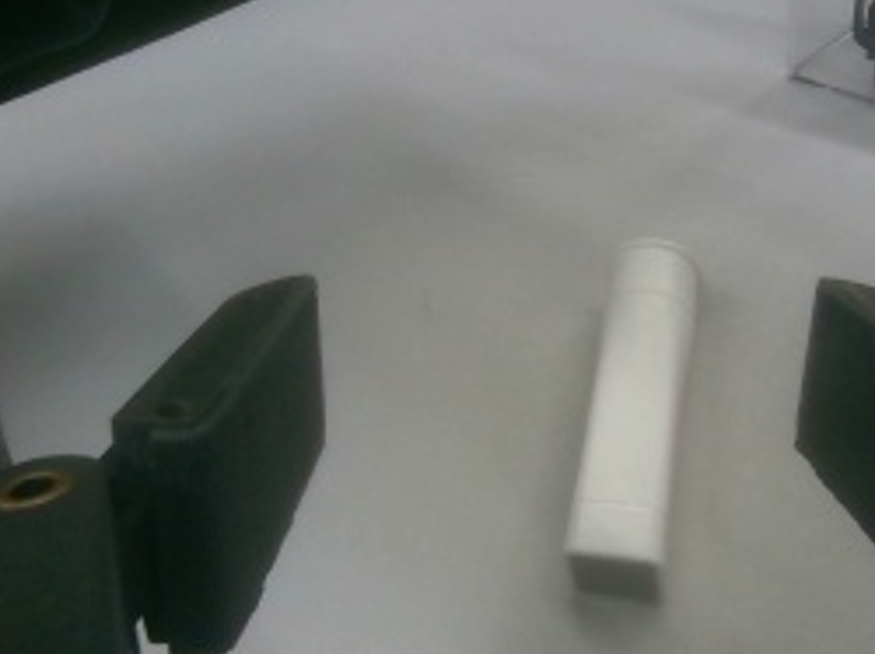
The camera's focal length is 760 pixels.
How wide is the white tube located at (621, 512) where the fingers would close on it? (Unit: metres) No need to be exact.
0.02 m.
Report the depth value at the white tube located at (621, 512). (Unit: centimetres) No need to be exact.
15 cm.
